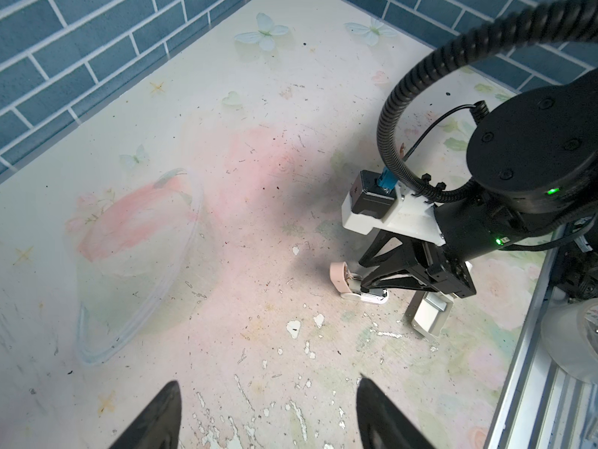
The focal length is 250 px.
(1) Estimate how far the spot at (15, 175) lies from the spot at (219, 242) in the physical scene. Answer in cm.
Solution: 31.9
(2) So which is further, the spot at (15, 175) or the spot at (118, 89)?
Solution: spot at (118, 89)
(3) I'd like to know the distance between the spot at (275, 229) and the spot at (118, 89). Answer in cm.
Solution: 38.2
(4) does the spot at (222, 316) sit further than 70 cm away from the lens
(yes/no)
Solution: No
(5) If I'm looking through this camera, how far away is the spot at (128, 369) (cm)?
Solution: 26.1
